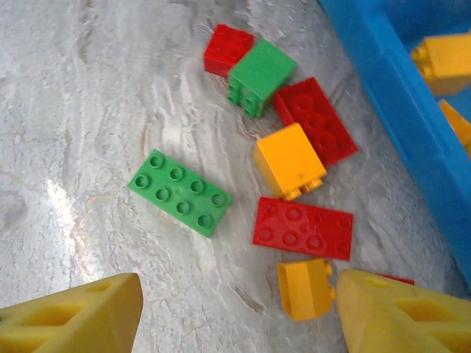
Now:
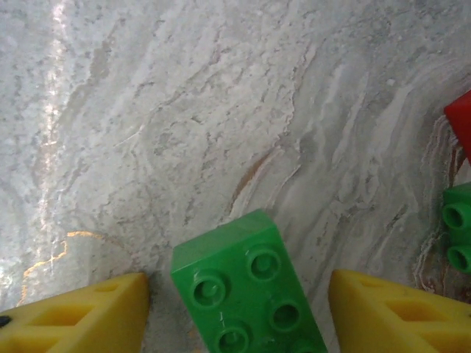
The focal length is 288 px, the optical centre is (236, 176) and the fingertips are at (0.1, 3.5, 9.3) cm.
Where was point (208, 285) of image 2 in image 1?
[140, 179]
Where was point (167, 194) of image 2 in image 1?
[116, 165]
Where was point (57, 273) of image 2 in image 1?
[91, 220]
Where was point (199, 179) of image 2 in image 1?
[125, 152]
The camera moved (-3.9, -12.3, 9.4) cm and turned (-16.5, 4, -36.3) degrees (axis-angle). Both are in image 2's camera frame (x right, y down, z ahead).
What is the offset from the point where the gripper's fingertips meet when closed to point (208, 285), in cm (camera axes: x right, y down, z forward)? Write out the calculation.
In image 1: (140, 179)
Lens distortion: small
Corrected for the turn = (140, 179) rotated by (16.5, -4, 36.3) degrees = (156, 27)
Parallax in y = 27 - 285 = -258 px
Pixels from centre = 27 - 176 = -149 px
Depth = (focal length × move down - pixels from centre × move ahead) / parallax = (288 × (-12.3) - (-149) × 9.4) / (-258) = (-3542.4 - (-1400.6)) / (-258) = -2141.8 / (-258) = 8.3 cm
Right of the camera = (x - centre x) × depth / focal length = (208 - 236) × 8.3 / 288 = -0.8 cm
Down from the camera = (y - centre y) × depth / focal length = (285 - 176) × 8.3 / 288 = 3.1 cm
From the fingertips = (right, down, depth) - fingertips = (-0.8, 3.1, 8.3) - (0.1, 3.5, 9.3) = (-0.9, -0.4, -1.0) cm
Is that point where the fingertips would close? yes
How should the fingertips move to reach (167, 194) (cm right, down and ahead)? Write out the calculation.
In image 1: (116, 165)
Lens distortion: small
Corrected for the turn = (116, 165) rotated by (16.5, -4, 36.3) degrees = (142, -4)
Parallax in y = -4 - 194 = -198 px
Pixels from centre = -4 - 176 = -180 px
Depth = (focal length × move down - pixels from centre × move ahead) / parallax = (288 × (-12.3) - (-180) × 9.4) / (-198) = (-3542.4 - (-1692)) / (-198) = -1850.4 / (-198) = 9.3 cm
Right of the camera = (x - centre x) × depth / focal length = (167 - 236) × 9.3 / 288 = -2.2 cm
Down from the camera = (y - centre y) × depth / focal length = (194 - 176) × 9.3 / 288 = 0.6 cm
From the fingertips = (right, down, depth) - fingertips = (-2.2, 0.6, 9.3) - (0.1, 3.5, 9.3) = (-2.3, -2.9, 0.0) cm
Is that point where the fingertips would close? no
